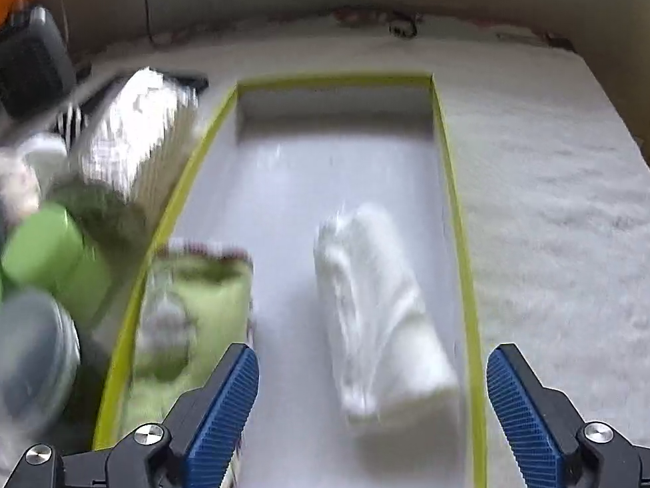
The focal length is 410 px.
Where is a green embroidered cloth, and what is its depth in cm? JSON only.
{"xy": [186, 313], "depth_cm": 15.7}
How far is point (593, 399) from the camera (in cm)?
16.2
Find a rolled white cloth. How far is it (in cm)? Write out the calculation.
Position in the image: (382, 313)
Endpoints: (327, 334), (427, 308)
Apparent size = √((427 - 327)² + (334 - 308)²) = 103 px
Real size ≈ 4.3 cm
Depth = focal length · real size / apparent size = 410 · 4.3 / 103 = 17.1 cm
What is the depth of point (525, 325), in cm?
19.0
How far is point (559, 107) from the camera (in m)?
0.308
